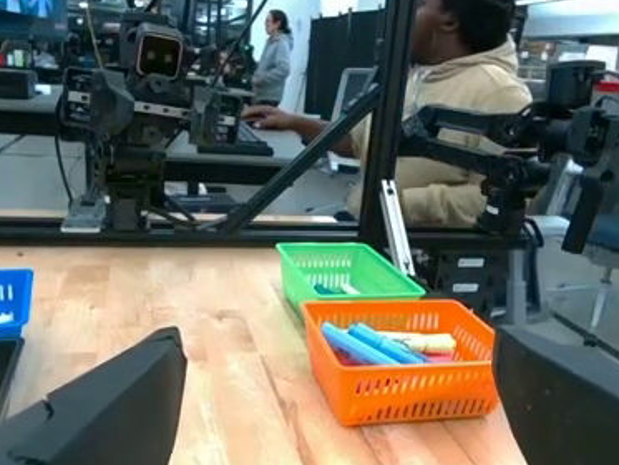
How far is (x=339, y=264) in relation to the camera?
2.100 ft

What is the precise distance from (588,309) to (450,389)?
2723 millimetres

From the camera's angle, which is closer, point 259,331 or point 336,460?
point 336,460

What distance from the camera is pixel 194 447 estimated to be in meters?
0.356

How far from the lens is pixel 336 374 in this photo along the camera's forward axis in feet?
1.263

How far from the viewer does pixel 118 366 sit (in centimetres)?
8.5

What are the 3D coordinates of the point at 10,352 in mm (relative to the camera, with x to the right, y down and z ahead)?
(-207, 83, 358)

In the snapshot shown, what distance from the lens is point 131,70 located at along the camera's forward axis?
1.857 ft

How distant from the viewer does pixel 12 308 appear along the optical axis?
18.13 inches

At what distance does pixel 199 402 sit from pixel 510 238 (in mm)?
644

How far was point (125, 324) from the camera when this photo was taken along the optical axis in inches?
20.09

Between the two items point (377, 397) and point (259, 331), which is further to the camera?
point (259, 331)

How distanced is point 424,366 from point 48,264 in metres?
0.468

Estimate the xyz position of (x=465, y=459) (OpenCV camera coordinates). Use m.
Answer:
(0.110, 0.160, 0.377)

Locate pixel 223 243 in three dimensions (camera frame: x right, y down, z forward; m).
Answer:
(-0.124, 0.016, 0.760)

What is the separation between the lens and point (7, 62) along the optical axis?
1.122 meters

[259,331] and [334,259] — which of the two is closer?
[259,331]

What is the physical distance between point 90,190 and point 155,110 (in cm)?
29.0

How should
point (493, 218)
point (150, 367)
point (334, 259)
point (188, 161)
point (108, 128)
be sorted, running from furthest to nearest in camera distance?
point (188, 161) → point (493, 218) → point (334, 259) → point (108, 128) → point (150, 367)

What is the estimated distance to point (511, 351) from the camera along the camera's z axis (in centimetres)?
10.0

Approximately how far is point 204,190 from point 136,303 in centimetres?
57.7

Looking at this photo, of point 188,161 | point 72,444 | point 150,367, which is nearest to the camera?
point 72,444

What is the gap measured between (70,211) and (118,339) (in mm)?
350
